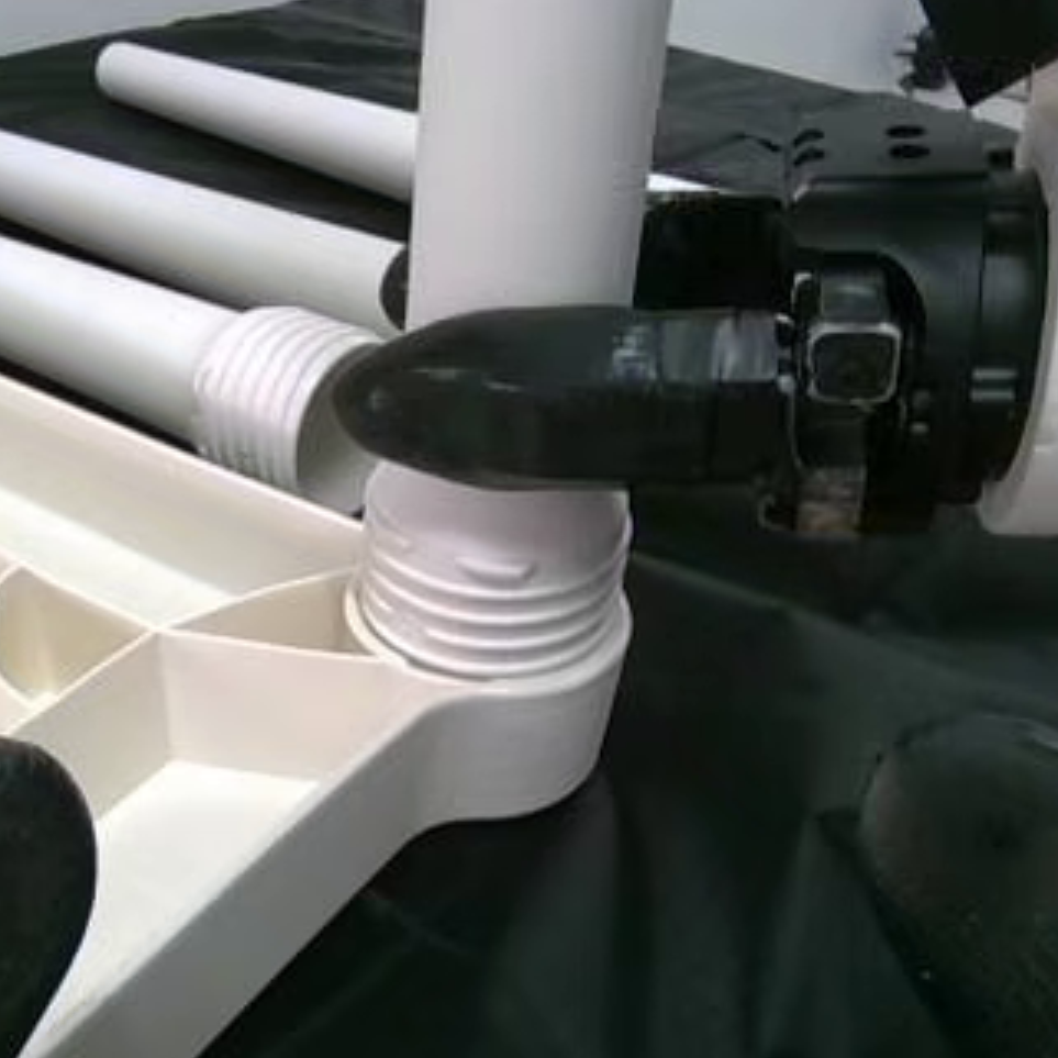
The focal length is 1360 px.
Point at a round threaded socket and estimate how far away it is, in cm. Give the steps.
Location: (489, 641)
Edges: (358, 562), (616, 594)
Apparent size = sqrt((616 - 358)^2 + (594 - 562)^2) = 260 px
True size: about 4.1 cm
Distance from the camera = focal length * true size / apparent size = 1360 * 4.1 / 260 = 21.4 cm
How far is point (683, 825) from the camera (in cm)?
23.4
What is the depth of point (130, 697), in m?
0.20
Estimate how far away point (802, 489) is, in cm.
18.2
